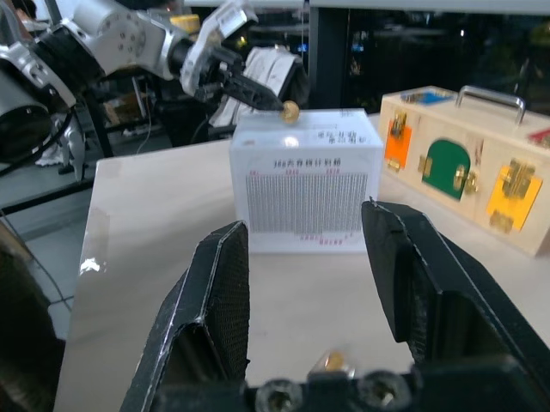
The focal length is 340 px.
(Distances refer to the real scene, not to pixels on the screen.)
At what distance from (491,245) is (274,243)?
0.282m

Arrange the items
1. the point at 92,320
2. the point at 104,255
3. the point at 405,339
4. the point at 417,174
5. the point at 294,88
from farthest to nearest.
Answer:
the point at 294,88
the point at 417,174
the point at 104,255
the point at 92,320
the point at 405,339

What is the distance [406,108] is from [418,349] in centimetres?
50.1

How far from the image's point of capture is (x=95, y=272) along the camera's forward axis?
38.7 cm

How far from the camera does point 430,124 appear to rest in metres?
0.476

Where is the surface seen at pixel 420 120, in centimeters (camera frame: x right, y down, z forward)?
(21.7, -12.3, 48.8)

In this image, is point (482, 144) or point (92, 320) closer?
point (92, 320)

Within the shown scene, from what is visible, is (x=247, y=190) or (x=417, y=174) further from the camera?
(x=417, y=174)

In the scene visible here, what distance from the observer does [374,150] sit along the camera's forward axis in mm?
351

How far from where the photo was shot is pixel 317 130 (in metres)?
0.395

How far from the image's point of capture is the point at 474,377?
0.051 m

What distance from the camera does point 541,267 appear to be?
0.404 m

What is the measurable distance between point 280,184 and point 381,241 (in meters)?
0.299

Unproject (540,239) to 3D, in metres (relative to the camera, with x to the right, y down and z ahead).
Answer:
(0.313, 0.040, 0.388)

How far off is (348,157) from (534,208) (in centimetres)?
22.4

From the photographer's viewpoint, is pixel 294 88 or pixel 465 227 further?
pixel 294 88

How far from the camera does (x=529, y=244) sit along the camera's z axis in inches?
15.63

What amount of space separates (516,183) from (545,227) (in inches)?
2.26

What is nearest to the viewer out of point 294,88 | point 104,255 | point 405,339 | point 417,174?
point 405,339

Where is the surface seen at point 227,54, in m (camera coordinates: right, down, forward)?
(-0.049, -0.171, 0.382)

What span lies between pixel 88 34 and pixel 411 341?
39.5 centimetres

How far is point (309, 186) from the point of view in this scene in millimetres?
375

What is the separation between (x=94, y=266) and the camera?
1.293ft
